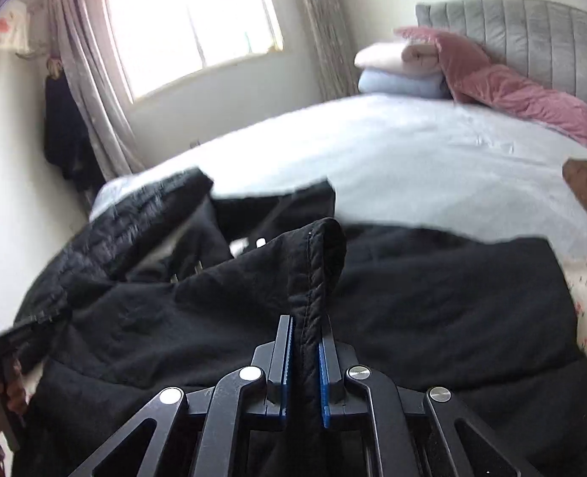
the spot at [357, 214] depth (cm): 36
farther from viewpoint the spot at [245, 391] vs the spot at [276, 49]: spot at [276, 49]
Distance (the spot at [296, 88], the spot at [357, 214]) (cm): 207
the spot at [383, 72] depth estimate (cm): 113
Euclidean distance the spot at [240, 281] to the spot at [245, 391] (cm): 10
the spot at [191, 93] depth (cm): 177
